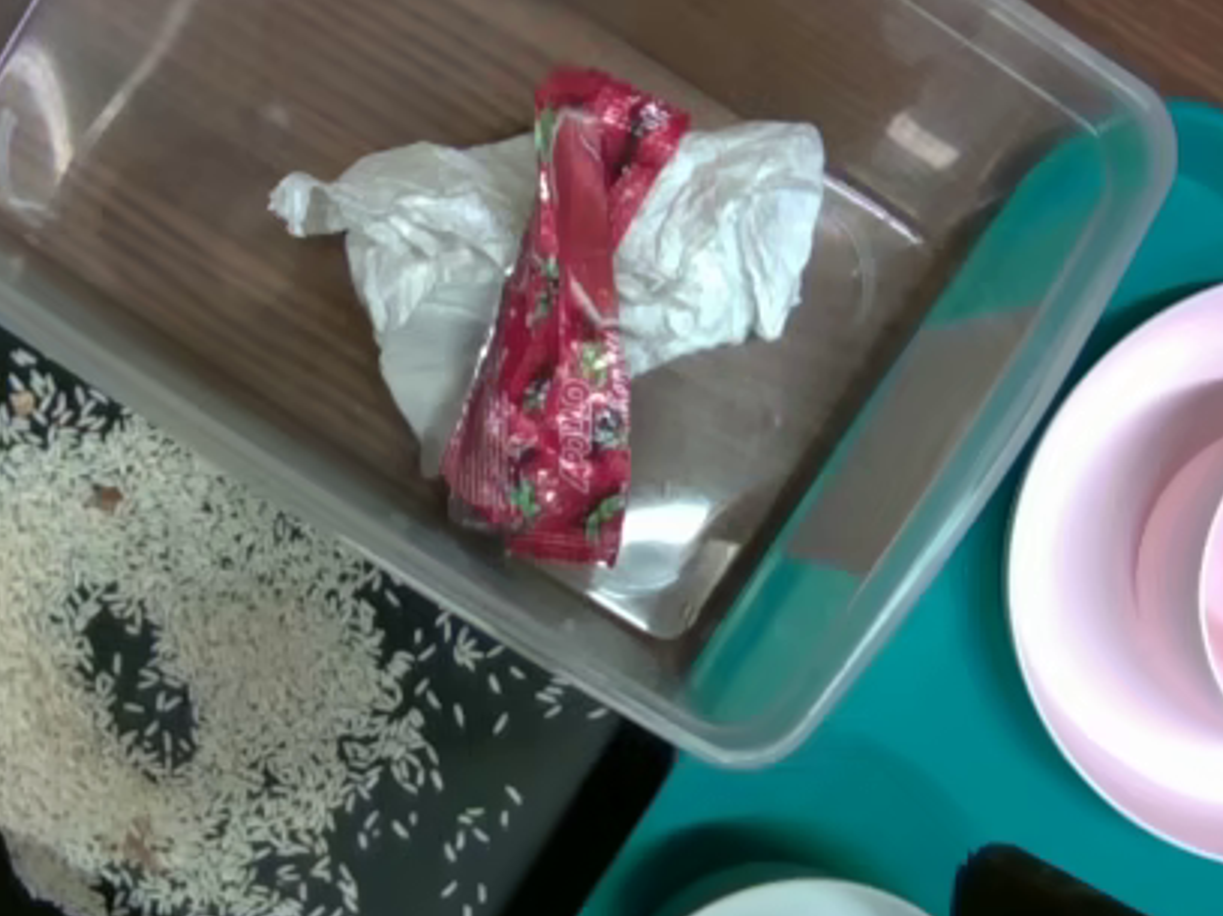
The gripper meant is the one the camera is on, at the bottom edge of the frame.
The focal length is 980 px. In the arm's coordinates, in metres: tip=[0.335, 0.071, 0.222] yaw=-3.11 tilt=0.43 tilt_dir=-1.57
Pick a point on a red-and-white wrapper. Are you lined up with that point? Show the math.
Red-and-white wrapper: pixel (563, 328)
Going straight down, the gripper lands at: (477, 623)
Offset right in the image ≈ 0.022 m
Offset up in the image ≈ 0.085 m
Image right, in the arm's axes = (cos(yaw), sin(yaw)) = (cos(-3.11), sin(-3.11)) = (-1.000, -0.032)
Image up, in the arm's axes = (-sin(yaw), cos(yaw)) = (0.032, -1.000)
Move = offset right × image right + offset up × image up = 0.022 × (-1.000, -0.032) + 0.085 × (0.032, -1.000) = (-0.019, -0.086) m
New position = tip + move = (0.335, 0.071) + (-0.019, -0.086) = (0.316, -0.015) m
Length of the move = √((-0.019)² + (-0.086)²) = 0.088 m
Lined up (within 0.02 m)? 0.088 ≥ 0.02, so no
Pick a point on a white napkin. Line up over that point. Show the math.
White napkin: pixel (401, 280)
Going straight down, the gripper lands at: (477, 623)
Offset right in the image ≈ -0.022 m
Offset up in the image ≈ 0.100 m
Image right, in the arm's axes = (cos(yaw), sin(yaw)) = (cos(-3.11), sin(-3.11)) = (-1.000, -0.032)
Image up, in the arm's axes = (-sin(yaw), cos(yaw)) = (0.032, -1.000)
Move = offset right × image right + offset up × image up = -0.022 × (-1.000, -0.032) + 0.100 × (0.032, -1.000) = (0.025, -0.099) m
New position = tip + move = (0.335, 0.071) + (0.025, -0.099) = (0.360, -0.028) m
Length of the move = √(0.025² + (-0.099)²) = 0.102 m
Lined up before moving (within 0.02 m)? 0.102 ≥ 0.02, so no
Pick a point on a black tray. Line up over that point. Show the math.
Black tray: pixel (533, 899)
Going straight down, the gripper lands at: (477, 623)
Offset right in the image ≈ 0.019 m
Offset up in the image ≈ -0.092 m
Image right, in the arm's axes = (cos(yaw), sin(yaw)) = (cos(-3.11), sin(-3.11)) = (-1.000, -0.032)
Image up, in the arm's axes = (-sin(yaw), cos(yaw)) = (0.032, -1.000)
Move = offset right × image right + offset up × image up = 0.019 × (-1.000, -0.032) + (-0.092) × (0.032, -1.000) = (-0.022, 0.091) m
New position = tip + move = (0.335, 0.071) + (-0.022, 0.091) = (0.313, 0.162) m
Length of the move = √((-0.022)² + 0.091²) = 0.094 m
Lined up before moving (within 0.02 m)? 0.094 ≥ 0.02, so no
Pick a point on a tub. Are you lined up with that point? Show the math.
Tub: pixel (878, 445)
Going straight down, the gripper lands at: (477, 623)
Offset right in the image ≈ 0.114 m
Offset up in the image ≈ 0.056 m
Image right, in the arm's axes = (cos(yaw), sin(yaw)) = (cos(-3.11), sin(-3.11)) = (-1.000, -0.032)
Image up, in the arm's axes = (-sin(yaw), cos(yaw)) = (0.032, -1.000)
Move = offset right × image right + offset up × image up = 0.114 × (-1.000, -0.032) + 0.056 × (0.032, -1.000) = (-0.112, -0.060) m
New position = tip + move = (0.335, 0.071) + (-0.112, -0.060) = (0.223, 0.011) m
Length of the move = √((-0.112)² + (-0.060)²) = 0.127 m
Lined up (within 0.02 m)? 0.127 ≥ 0.02, so no
